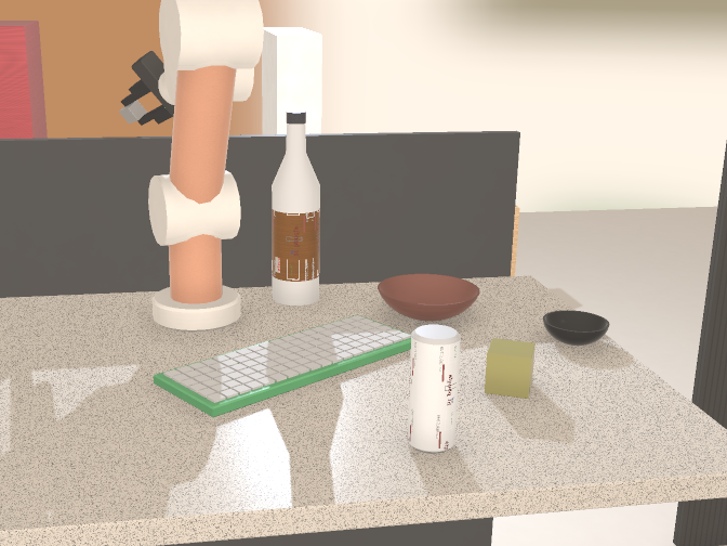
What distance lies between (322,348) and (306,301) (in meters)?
0.233

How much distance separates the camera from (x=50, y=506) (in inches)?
36.45

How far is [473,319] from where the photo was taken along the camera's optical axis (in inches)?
58.24

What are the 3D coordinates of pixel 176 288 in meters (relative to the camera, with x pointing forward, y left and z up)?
(1.410, 0.277, -0.023)

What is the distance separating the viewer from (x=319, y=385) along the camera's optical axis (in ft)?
4.016

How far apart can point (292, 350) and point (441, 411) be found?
314mm

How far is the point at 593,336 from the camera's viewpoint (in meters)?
1.354

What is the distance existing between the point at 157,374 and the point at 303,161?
435mm

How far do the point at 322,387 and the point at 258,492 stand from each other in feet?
0.887

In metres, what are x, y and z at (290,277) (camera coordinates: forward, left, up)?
(1.506, 0.115, -0.008)

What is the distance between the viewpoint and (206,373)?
121.0 centimetres

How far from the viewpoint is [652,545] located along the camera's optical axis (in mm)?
2539

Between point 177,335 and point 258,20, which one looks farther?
point 177,335

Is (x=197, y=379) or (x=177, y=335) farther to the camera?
(x=177, y=335)

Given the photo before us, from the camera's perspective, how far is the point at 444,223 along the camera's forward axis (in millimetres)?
1781

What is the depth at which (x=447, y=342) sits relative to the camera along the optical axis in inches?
39.98

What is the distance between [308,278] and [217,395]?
0.406 m

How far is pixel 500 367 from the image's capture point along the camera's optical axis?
1198 mm

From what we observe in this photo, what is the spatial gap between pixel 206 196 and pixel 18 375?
13.90 inches

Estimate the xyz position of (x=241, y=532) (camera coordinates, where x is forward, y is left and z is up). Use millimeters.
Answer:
(933, 119, -253)
